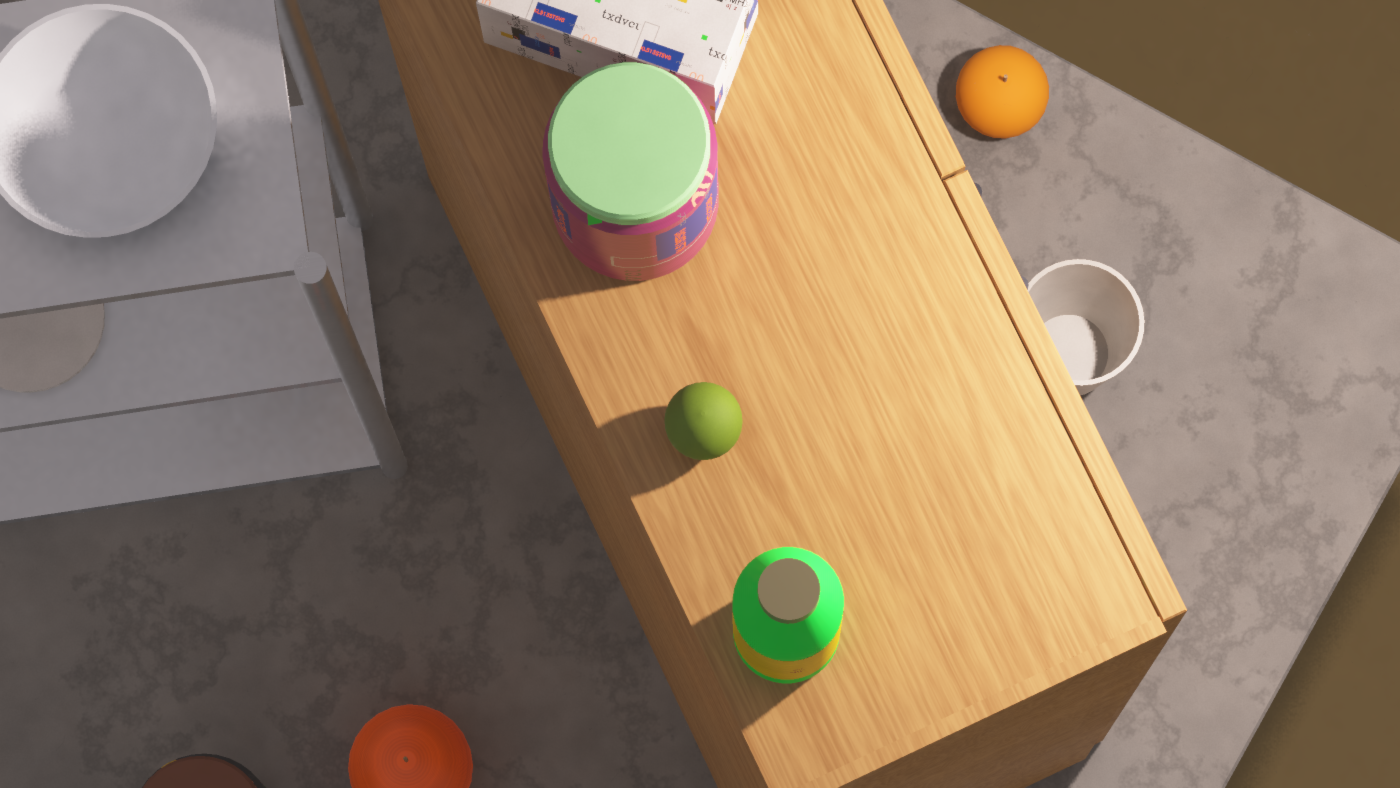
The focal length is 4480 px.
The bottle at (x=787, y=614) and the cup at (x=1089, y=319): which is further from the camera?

the cup

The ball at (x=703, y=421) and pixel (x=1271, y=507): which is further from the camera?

pixel (x=1271, y=507)

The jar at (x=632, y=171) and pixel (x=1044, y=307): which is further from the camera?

pixel (x=1044, y=307)

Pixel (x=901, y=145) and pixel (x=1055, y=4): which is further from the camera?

pixel (x=1055, y=4)

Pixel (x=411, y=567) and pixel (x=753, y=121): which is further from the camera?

pixel (x=411, y=567)

